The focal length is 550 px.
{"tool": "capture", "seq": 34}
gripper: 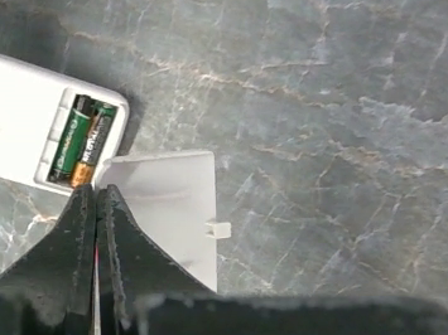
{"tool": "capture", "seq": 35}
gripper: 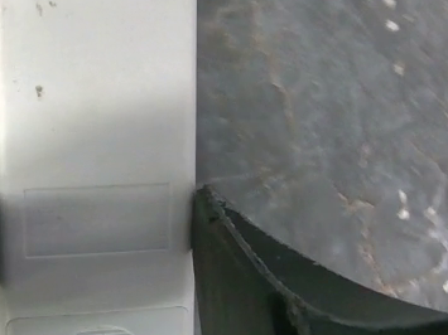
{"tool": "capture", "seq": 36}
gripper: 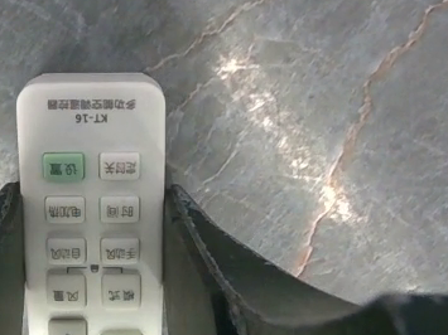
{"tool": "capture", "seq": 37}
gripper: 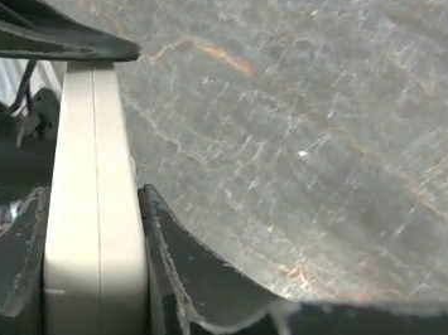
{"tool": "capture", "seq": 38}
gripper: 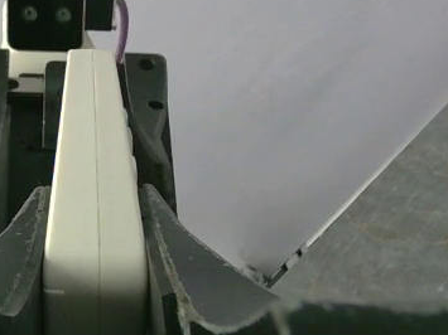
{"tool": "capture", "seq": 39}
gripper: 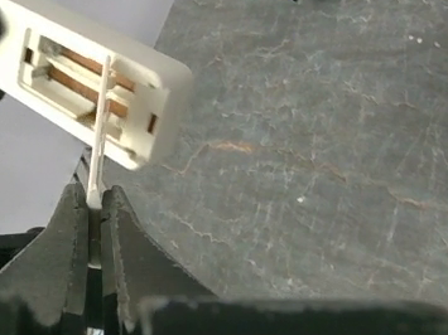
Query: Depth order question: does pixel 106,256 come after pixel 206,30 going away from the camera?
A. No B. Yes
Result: A
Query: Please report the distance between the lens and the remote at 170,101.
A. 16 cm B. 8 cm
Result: A
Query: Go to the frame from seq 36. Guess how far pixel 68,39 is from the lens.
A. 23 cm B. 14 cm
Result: B
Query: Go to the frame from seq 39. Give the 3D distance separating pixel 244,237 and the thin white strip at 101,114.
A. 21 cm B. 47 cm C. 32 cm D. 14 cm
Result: C
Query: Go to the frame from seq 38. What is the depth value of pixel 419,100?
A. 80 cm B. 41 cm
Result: A
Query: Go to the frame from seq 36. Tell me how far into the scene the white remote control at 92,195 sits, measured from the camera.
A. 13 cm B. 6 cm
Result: A
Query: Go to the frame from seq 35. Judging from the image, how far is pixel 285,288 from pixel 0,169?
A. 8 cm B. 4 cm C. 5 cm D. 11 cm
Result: A
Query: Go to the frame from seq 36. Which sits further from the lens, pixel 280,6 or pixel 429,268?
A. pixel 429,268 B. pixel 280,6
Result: A
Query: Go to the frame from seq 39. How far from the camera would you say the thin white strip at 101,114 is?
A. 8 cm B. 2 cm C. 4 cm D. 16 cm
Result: D
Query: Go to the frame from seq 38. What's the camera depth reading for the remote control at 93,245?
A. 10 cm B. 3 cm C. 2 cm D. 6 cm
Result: A
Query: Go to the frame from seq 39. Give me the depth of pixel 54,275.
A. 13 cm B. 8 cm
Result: B
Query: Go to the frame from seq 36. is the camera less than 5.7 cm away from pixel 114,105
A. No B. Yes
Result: A
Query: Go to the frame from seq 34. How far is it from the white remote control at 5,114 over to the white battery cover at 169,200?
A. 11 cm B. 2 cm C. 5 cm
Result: A
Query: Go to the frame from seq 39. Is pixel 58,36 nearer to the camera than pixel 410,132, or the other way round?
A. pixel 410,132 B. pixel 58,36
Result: B
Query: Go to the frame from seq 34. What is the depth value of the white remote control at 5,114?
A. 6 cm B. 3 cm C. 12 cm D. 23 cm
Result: D
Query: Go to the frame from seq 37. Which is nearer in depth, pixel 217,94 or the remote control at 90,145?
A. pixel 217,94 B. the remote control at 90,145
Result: B
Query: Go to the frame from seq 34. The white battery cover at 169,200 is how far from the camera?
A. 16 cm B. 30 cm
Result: A
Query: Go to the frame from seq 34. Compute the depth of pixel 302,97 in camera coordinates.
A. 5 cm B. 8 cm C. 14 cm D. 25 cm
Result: D
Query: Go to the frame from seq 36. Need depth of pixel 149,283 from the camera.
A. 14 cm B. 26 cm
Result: A
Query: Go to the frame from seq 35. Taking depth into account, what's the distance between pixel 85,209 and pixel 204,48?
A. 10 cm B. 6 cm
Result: B
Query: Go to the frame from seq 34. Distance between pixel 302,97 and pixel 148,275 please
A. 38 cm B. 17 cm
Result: B
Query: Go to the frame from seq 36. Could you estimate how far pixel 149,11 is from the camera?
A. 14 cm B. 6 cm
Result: A
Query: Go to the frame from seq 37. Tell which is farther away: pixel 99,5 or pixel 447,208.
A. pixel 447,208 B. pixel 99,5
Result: B
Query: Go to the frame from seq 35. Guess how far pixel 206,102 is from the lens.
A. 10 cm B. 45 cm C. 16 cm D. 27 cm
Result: C
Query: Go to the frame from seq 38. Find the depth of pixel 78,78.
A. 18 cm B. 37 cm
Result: A
